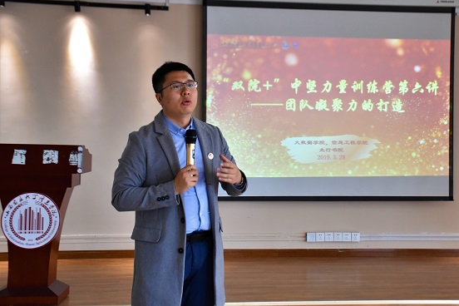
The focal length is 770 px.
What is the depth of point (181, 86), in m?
3.31
